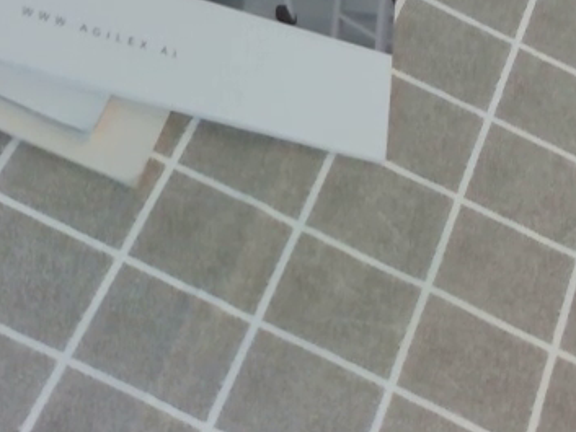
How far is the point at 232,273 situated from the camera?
0.326 m

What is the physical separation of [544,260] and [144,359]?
150mm

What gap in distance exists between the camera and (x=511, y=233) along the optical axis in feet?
1.186

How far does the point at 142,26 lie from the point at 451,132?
120 millimetres

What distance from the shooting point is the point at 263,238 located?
33.4 cm

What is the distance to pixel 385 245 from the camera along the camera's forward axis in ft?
1.133

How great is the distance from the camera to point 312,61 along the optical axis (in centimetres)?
36.5

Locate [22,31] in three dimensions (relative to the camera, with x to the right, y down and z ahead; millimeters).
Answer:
(-89, -62, 331)

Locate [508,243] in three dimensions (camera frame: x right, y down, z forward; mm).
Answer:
(79, 10, 359)

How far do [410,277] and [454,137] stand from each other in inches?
2.43

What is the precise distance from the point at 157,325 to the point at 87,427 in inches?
1.54

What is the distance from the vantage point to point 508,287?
0.352 metres

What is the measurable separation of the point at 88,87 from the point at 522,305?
0.168m

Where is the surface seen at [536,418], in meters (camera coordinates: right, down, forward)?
(0.083, 0.068, 0.334)

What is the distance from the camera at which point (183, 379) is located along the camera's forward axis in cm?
30.6

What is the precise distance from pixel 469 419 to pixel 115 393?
117 mm

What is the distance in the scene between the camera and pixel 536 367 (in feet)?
1.121

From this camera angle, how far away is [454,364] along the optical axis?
33.4 centimetres
